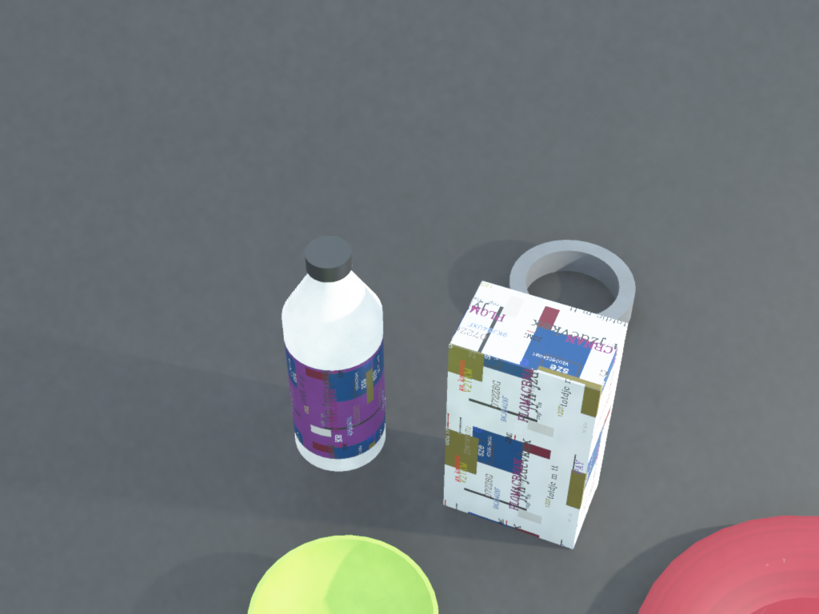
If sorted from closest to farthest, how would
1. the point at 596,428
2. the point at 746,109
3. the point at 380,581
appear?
the point at 596,428, the point at 380,581, the point at 746,109

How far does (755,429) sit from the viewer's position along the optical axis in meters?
0.938

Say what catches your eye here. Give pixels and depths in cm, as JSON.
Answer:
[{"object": "box", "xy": [529, 411], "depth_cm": 77.9}]

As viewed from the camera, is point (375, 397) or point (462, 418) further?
point (375, 397)

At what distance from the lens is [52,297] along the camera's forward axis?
103.3cm

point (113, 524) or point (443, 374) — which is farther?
point (443, 374)

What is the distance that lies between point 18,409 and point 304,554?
27.3cm

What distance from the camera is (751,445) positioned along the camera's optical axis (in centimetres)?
92.8

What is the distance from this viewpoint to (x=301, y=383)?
0.851 metres

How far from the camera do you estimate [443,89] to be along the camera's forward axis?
1227mm

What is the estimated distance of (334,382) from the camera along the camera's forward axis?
83.8 cm

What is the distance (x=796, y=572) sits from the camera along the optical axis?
2.767 ft

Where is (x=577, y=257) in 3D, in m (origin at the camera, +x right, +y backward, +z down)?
(0.141, -1.040, -0.042)

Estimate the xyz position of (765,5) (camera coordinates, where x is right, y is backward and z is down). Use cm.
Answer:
(37.9, -132.7, -32.1)

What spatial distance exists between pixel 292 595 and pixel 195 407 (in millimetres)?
190

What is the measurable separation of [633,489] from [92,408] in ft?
1.351

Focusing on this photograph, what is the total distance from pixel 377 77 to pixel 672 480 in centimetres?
53.8

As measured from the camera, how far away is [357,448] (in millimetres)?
896
